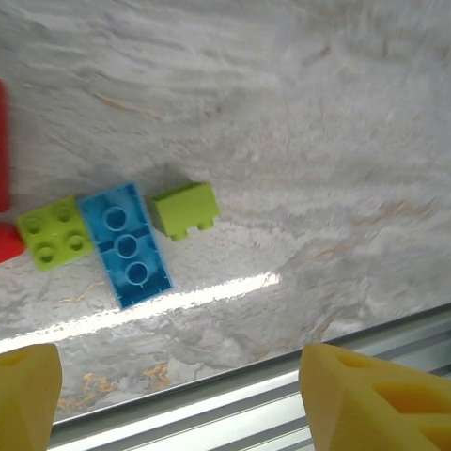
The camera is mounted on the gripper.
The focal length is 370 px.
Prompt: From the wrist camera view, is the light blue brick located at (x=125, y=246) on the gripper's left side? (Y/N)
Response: Y

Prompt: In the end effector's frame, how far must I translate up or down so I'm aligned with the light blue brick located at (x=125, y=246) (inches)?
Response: It's 1.0 in down.

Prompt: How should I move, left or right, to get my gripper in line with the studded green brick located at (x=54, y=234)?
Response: The answer is left.

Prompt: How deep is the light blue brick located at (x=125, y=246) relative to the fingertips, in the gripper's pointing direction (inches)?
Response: Looks like 4.2 in.

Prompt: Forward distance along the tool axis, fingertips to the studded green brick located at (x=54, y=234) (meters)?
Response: Around 0.100 m forward.

